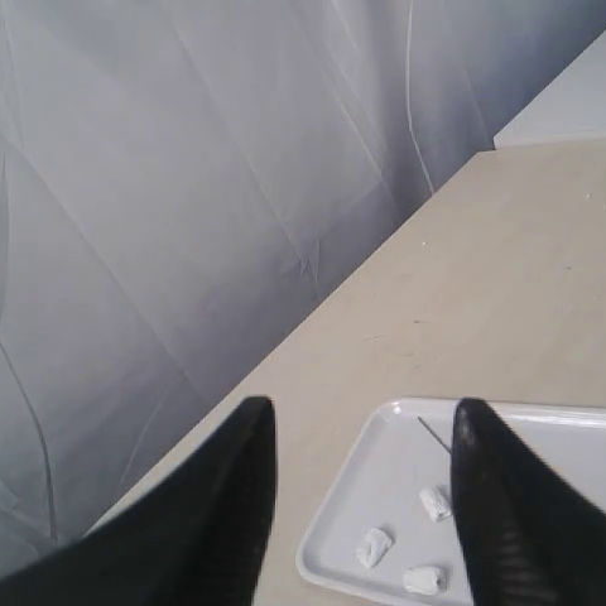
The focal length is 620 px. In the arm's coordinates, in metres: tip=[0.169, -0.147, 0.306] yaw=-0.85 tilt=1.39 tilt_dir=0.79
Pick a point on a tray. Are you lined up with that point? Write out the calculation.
Tray: at (604, 448)
Spot straight below the gripper: below the picture
Gap right in the picture ≈ 0.078 m
Gap up in the picture ≈ 0.263 m
Picture right, in the arm's axes = (cos(yaw), sin(yaw)) = (cos(-0.85), sin(-0.85)) = (0.660, -0.751)
Picture up, in the arm's axes = (-sin(yaw), cos(yaw)) = (0.751, 0.660)
Move = gap right × picture right + gap up × picture up = 0.078 × (0.660, -0.751) + 0.263 × (0.751, 0.660) = (0.249, 0.115) m
Goal = tip + move = (0.169, -0.147) + (0.249, 0.115) = (0.418, -0.032) m
Distance to move = √(0.249² + 0.115²) = 0.274 m
Lined up (within 0.02 m)? 0.274 ≥ 0.02, so no
